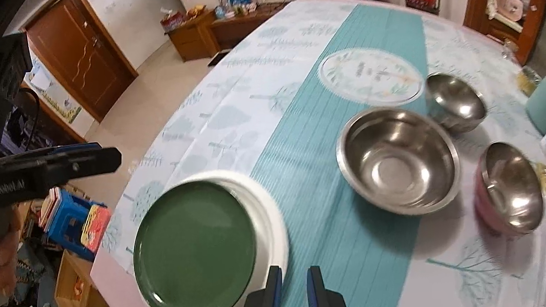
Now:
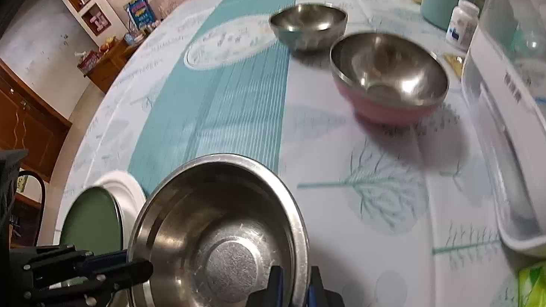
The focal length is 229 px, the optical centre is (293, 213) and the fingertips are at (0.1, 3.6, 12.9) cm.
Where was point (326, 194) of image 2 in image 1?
[443, 271]
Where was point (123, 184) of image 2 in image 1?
[253, 195]
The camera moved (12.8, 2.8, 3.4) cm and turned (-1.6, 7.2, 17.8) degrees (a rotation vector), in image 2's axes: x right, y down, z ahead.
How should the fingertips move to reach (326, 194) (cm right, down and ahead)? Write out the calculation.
Same point in image 1: (443, 271)
Lens distortion: too large to triangulate
Estimated depth ≈ 20.7 cm
Right of the camera = (x - centre x) × depth / focal length = (326 - 293) × 20.7 / 229 = 3.0 cm
Down from the camera = (y - centre y) × depth / focal length = (194 - 213) × 20.7 / 229 = -1.7 cm
From the fingertips = (right, down, depth) - fingertips = (3.0, -1.7, 20.7) - (0.1, 3.6, 12.9) = (2.9, -5.3, 7.8) cm
Between the fingers? no
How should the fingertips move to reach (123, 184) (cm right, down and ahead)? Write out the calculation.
Same point in image 1: (253, 195)
Lens distortion: too large to triangulate
Estimated depth ≈ 23.5 cm
Right of the camera ≈ -22.1 cm
Down from the camera ≈ -3.8 cm
From the fingertips = (right, down, depth) - fingertips = (-22.1, -3.8, 23.5) - (0.1, 3.6, 12.9) = (-22.2, -7.4, 10.6) cm
Between the fingers? no
